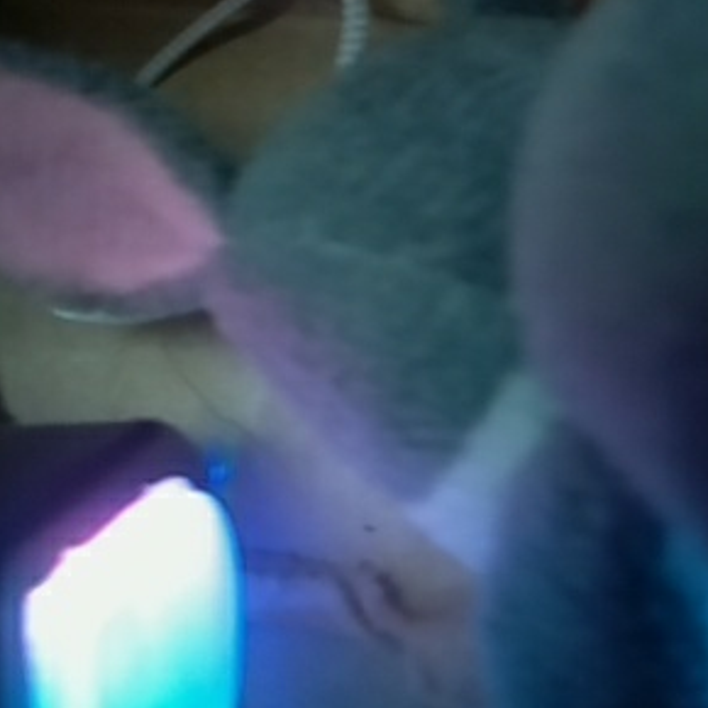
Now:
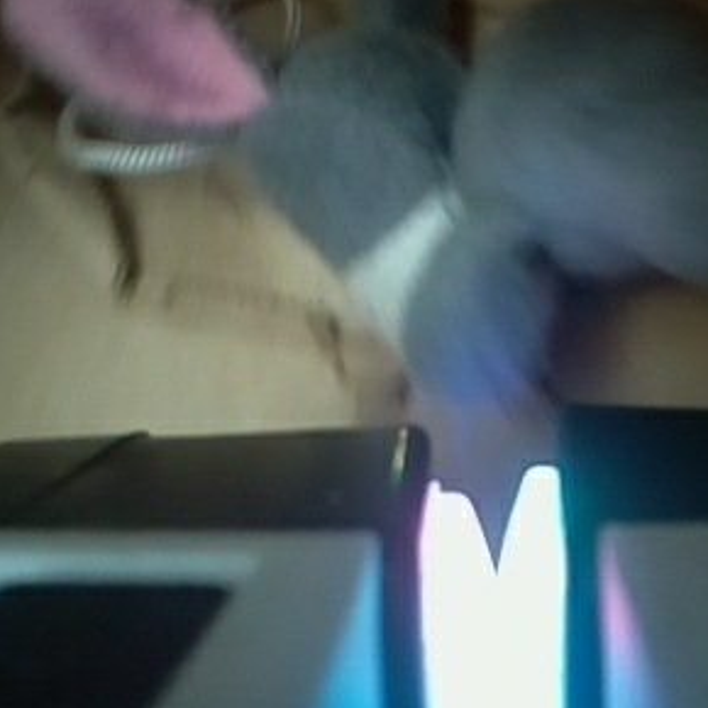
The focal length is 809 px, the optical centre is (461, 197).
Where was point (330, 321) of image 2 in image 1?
[382, 570]
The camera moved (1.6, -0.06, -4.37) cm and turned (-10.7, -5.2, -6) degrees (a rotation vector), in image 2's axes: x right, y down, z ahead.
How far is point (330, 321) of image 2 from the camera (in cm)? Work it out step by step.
In image 1: (382, 570)
Lens distortion: small
Corrected for the turn = (382, 570) rotated by (10.7, 5.2, 6) degrees = (430, 392)
Shift in x = 430 - 330 = 100 px
Pixels from centre = 430 - 461 = -31 px
Depth = (focal length * move right - pixels from centre * move ahead) / shift = (809 * 1.6 - (-31) * (-4.37)) / 100 = (1294.4 - 135.47) / 100 = 1158.93 / 100 = 11.6 cm
